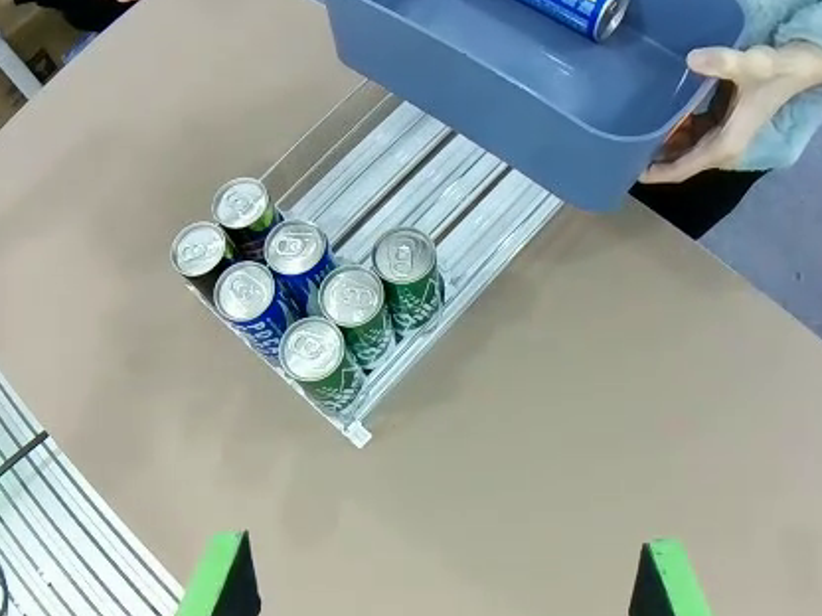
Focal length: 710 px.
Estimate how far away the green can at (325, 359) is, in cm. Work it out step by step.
Actual span ≈ 4.7 cm
Edge pixels: (301, 385), (344, 341)
Apparent span = √((344 - 301)² + (385 - 341)²) = 62 px
Distance = focal length × actual span / apparent span = 710 × 4.7 / 62 = 53.8 cm
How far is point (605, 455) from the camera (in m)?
0.64
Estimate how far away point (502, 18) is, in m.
0.53
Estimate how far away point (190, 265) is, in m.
0.59
